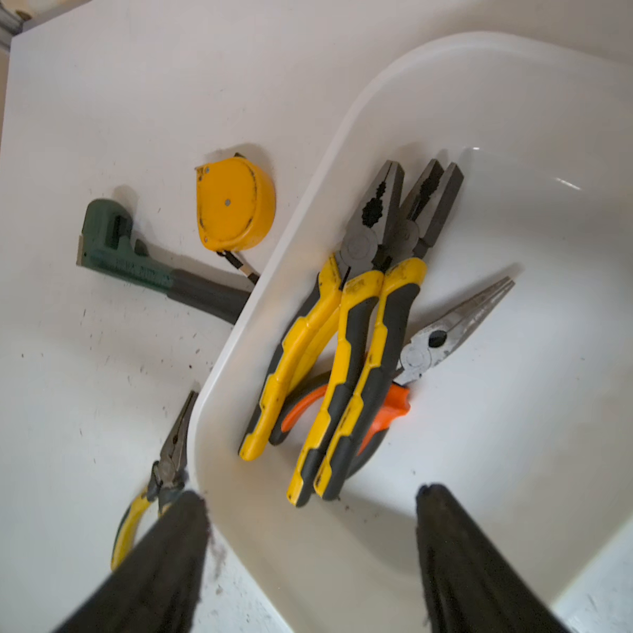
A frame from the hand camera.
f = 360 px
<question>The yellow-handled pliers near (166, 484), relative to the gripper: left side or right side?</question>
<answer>Confirmed: left.</answer>
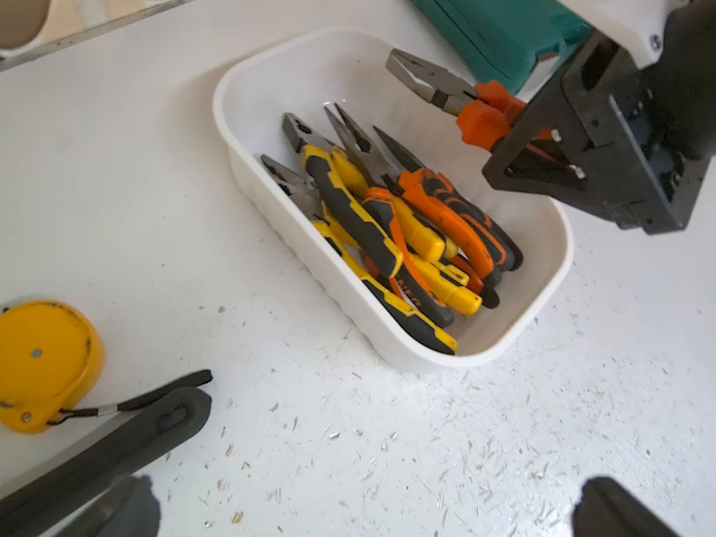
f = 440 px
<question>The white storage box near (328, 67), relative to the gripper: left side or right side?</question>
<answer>Confirmed: left.</answer>
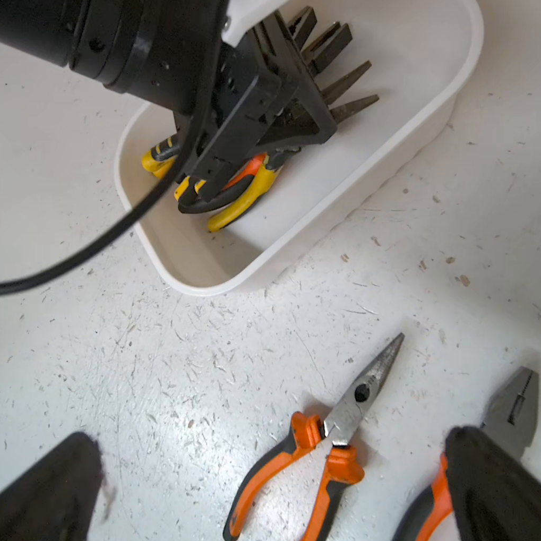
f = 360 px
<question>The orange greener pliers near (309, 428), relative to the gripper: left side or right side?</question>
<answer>Confirmed: right.</answer>
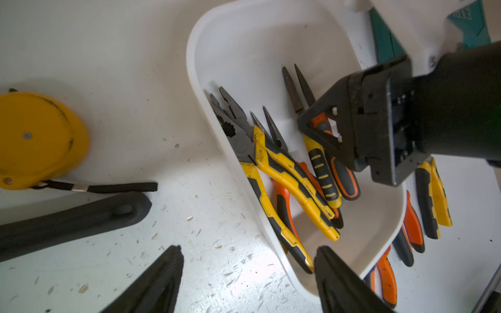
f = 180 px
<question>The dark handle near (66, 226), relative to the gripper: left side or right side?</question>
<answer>Confirmed: left.</answer>
